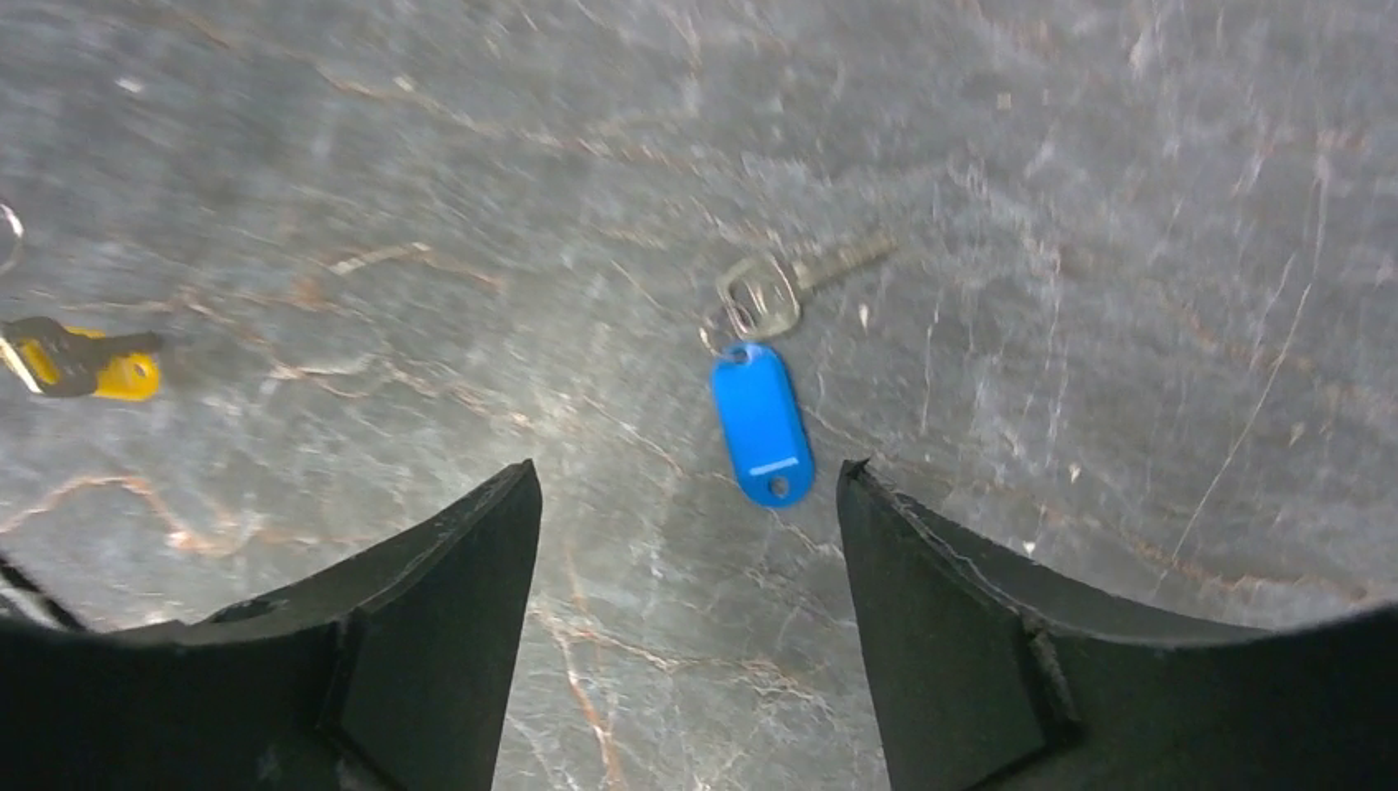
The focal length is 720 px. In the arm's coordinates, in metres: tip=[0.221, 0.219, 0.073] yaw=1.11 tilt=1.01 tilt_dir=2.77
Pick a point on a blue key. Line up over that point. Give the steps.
Blue key: at (754, 399)
Going straight down, the gripper lands at: (720, 478)
Offset right in the image ≈ 0.010 m
Offset up in the image ≈ 0.023 m
Image right, in the arm's axes = (cos(yaw), sin(yaw)) = (cos(1.11), sin(1.11)) = (0.445, 0.896)
Image up, in the arm's axes = (-sin(yaw), cos(yaw)) = (-0.896, 0.445)
Move = offset right × image right + offset up × image up = 0.010 × (0.445, 0.896) + 0.023 × (-0.896, 0.445) = (-0.016, 0.019) m
New position = tip + move = (0.221, 0.219) + (-0.016, 0.019) = (0.205, 0.238) m
Length of the move = √((-0.016)² + 0.019²) = 0.025 m
Lined up before the move (within 0.02 m)? 0.025 ≥ 0.02, so no
